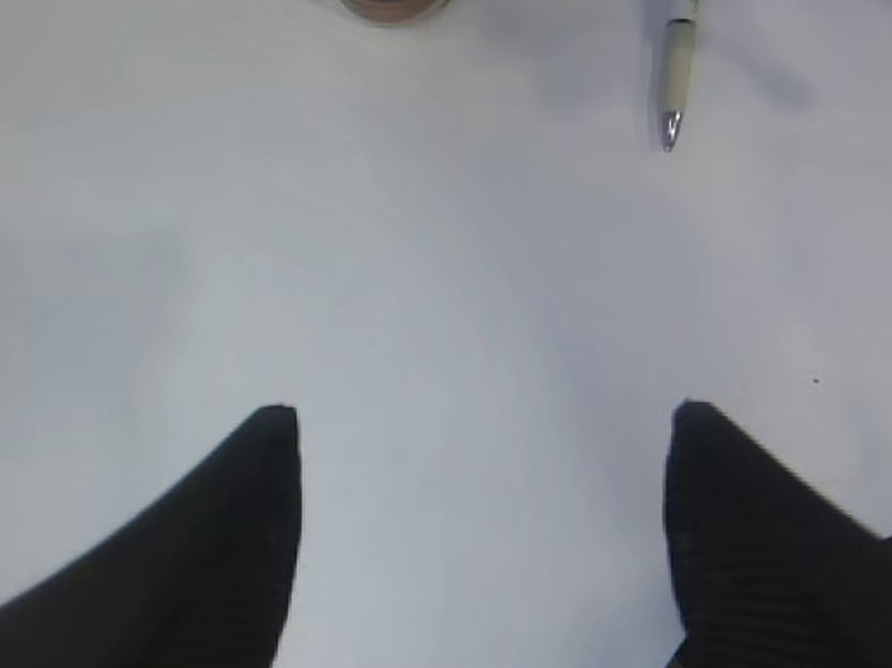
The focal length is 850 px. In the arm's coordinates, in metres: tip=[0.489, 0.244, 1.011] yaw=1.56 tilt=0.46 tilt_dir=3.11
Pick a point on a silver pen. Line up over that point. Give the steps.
Silver pen: pixel (670, 95)
Where the gripper would land: (468, 370)
Error right in the image ≈ 0.084 m
Error up in the image ≈ 0.116 m
Image right, in the arm's axes = (cos(yaw), sin(yaw)) = (cos(1.56), sin(1.56)) = (0.011, 1.000)
Image up, in the arm's axes = (-sin(yaw), cos(yaw)) = (-1.000, 0.011)
Move = error right × image right + error up × image up = 0.084 × (0.011, 1.000) + 0.116 × (-1.000, 0.011) = (-0.115, 0.085) m
Target = tip + move = (0.489, 0.244) + (-0.115, 0.085) = (0.374, 0.329) m
Distance to move = √((-0.115)² + 0.085²) = 0.143 m
Lined up before the move (within 0.02 m)? 0.143 ≥ 0.02, so no
